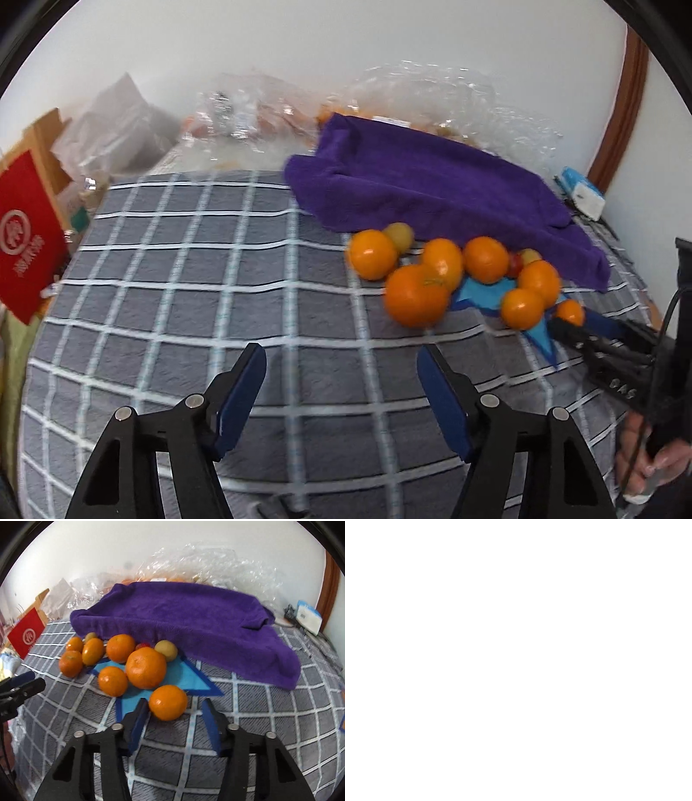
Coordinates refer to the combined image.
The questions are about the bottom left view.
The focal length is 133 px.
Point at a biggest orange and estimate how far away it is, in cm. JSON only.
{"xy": [146, 668], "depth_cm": 11.7}
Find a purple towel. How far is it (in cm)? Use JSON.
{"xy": [183, 616], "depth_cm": 22.2}
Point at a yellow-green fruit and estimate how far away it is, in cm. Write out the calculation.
Position in the image: (166, 650)
Edge pixels: (158, 642), (176, 658)
Size in the image = √((176 - 158)² + (658 - 642)²) = 24 px
Actual size ≈ 2.7 cm
Depth = focal length · actual size / size in the image = 133 · 2.7 / 24 = 15.0 cm
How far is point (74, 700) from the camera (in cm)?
12.4
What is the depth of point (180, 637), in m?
0.150
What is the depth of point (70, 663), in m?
0.137
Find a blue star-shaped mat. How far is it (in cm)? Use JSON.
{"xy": [189, 678], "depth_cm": 14.5}
